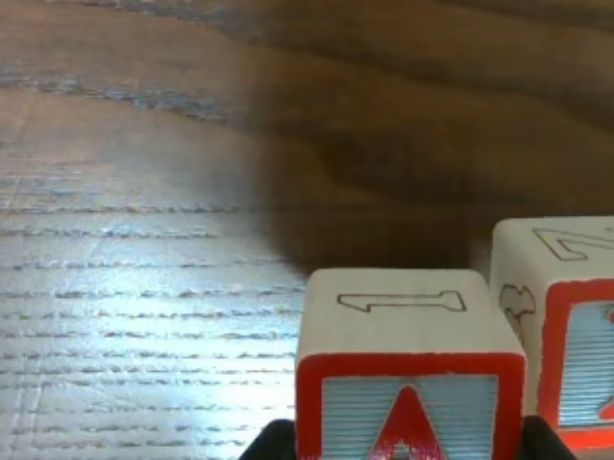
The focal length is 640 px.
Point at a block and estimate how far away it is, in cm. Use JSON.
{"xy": [410, 359], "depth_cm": 8.1}
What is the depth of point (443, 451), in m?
0.08
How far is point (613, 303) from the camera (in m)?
0.09
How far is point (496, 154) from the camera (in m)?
0.12
